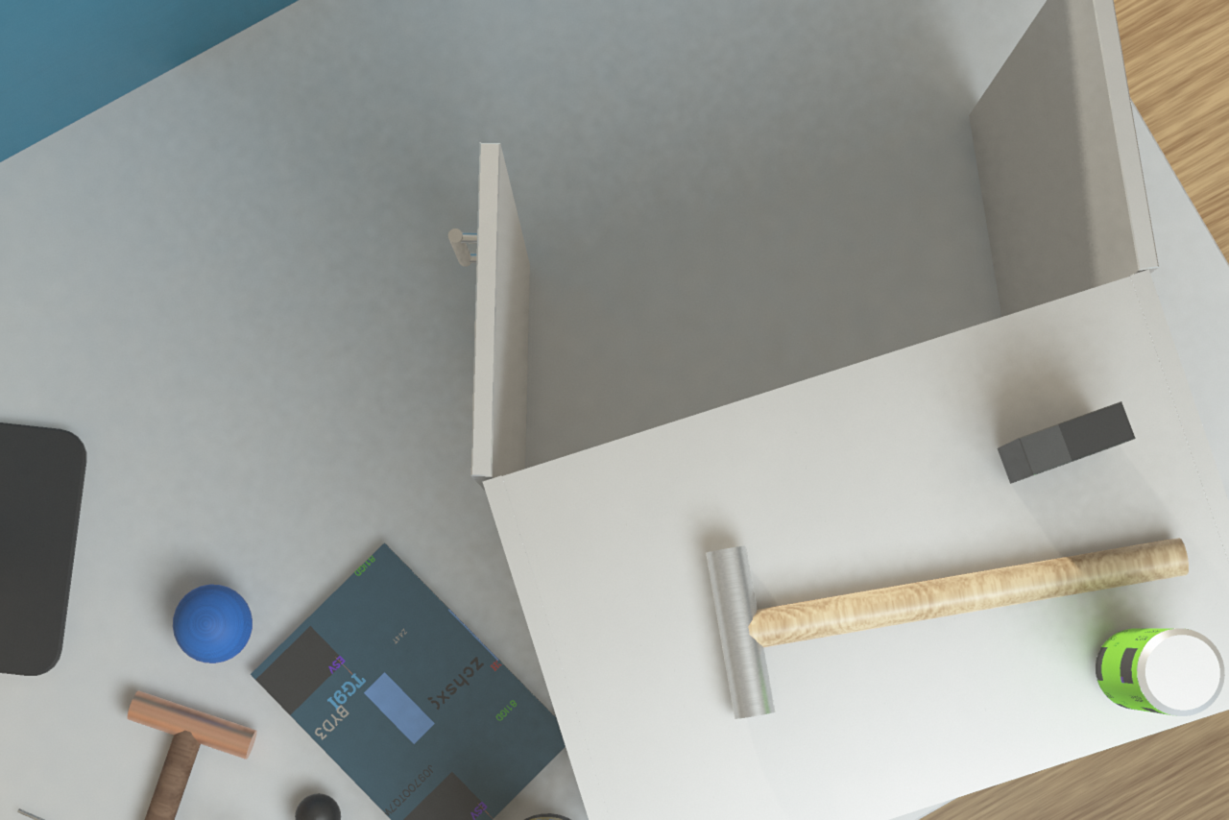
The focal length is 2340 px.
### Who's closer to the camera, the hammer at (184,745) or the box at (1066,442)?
The nearer one is the box.

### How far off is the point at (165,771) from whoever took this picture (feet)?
Estimated at 6.7 ft.

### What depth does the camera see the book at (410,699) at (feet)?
Around 6.7 ft.

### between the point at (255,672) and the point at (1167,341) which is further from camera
The point at (255,672) is further away.

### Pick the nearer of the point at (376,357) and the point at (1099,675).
The point at (1099,675) is closer.

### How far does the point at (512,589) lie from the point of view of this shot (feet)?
It's 6.8 ft away.

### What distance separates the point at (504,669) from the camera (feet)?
6.8 ft, roughly.

